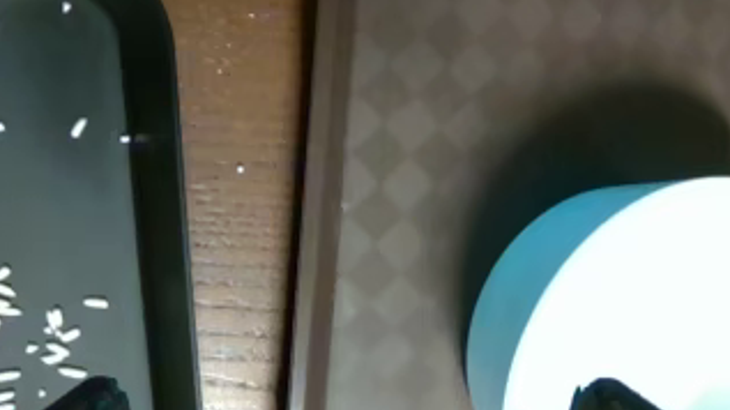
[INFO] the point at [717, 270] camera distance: 25 cm
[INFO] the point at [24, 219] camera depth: 19 cm
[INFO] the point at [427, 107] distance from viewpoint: 22 cm
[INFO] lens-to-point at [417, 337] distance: 23 cm
